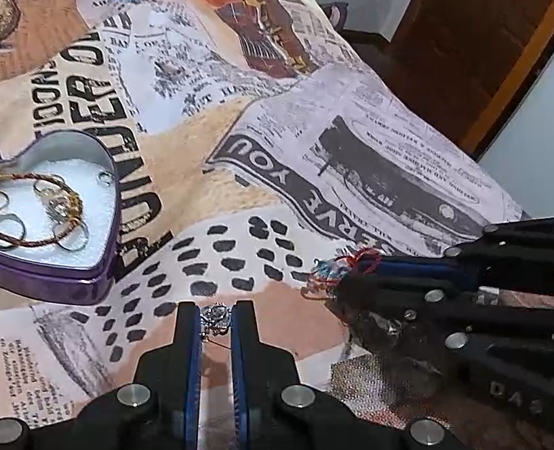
- lens-to-small silver trinket at column 215, row 313 distance (cm): 17.9
- pixel column 310, row 267 depth (cm): 21.9
- pixel column 479, row 108 depth estimate (cm): 174.3
